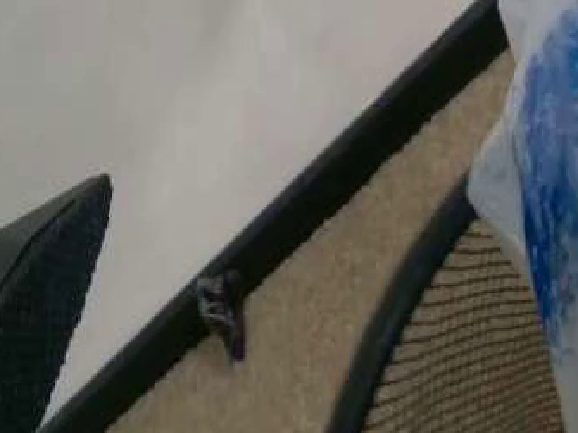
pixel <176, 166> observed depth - 426 mm
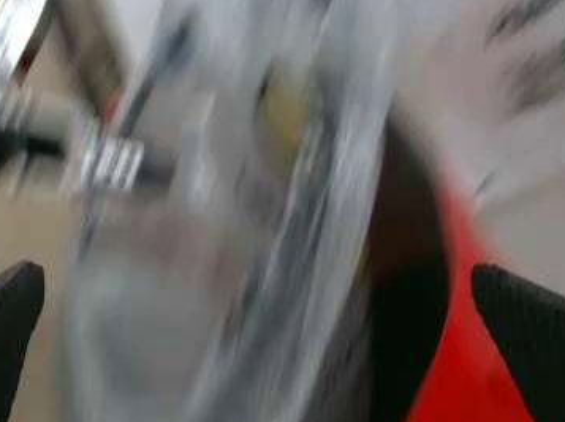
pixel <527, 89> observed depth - 449 mm
